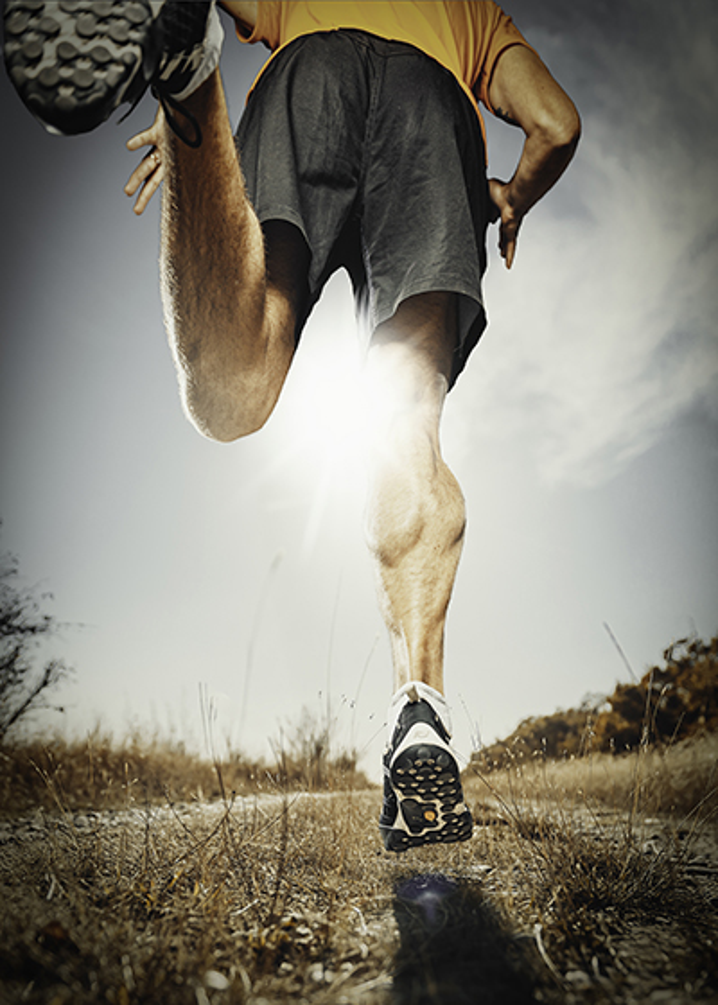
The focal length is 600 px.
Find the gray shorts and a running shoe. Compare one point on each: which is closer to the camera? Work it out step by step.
Gray shorts: pixel (374, 173), depth: about 108.4 cm
Running shoe: pixel (420, 774), depth: about 68.5 cm
Depths: 68.5 < 108.4
Answer: running shoe
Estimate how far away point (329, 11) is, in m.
1.143
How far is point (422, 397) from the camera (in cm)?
97.1
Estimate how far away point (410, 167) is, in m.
1.058
